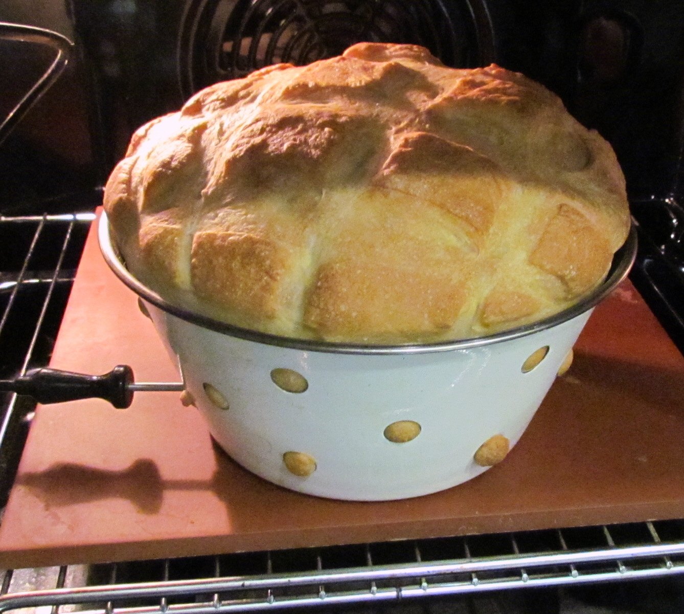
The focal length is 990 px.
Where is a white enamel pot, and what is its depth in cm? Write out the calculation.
Position in the image: (362, 395)
Opposite edges: (189, 391), (542, 395)
Size in the image = √((542 - 189)² + (395 - 391)²) = 353 px
Actual size ≈ 16.4 cm
Distance = focal length × actual size / size in the image = 990 × 16.4 / 353 = 46.0 cm
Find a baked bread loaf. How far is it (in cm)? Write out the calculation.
Position in the image: (371, 199)
Opposite edges: (105, 199), (625, 199)
Size in the image = 625 - 105 = 520 px
Actual size ≈ 23.0 cm
Distance = focal length × actual size / size in the image = 990 × 23.0 / 520 = 43.8 cm
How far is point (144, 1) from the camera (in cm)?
63.0
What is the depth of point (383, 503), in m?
0.505
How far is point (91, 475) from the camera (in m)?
0.519
